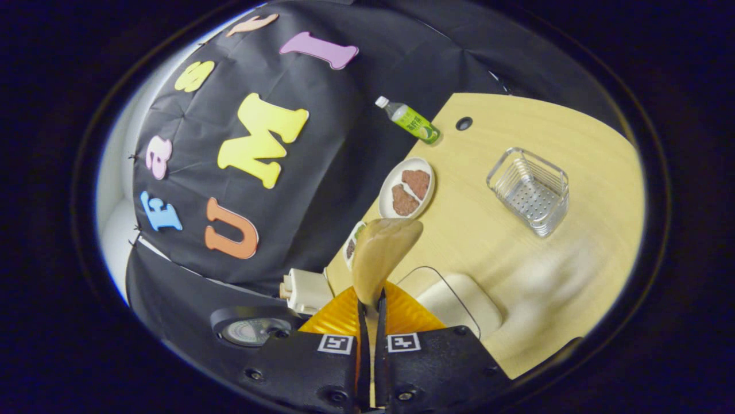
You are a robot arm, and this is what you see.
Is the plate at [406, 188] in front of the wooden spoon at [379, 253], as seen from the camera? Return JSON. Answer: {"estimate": false}
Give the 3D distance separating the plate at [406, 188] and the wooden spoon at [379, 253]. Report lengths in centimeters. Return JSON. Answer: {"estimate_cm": 42.7}
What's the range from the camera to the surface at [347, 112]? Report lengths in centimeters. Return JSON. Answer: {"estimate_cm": 57.1}
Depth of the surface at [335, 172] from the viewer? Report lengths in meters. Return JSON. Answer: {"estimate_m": 0.680}
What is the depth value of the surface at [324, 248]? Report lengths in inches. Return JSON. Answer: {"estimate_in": 33.0}
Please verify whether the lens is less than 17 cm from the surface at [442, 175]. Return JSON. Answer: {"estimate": false}
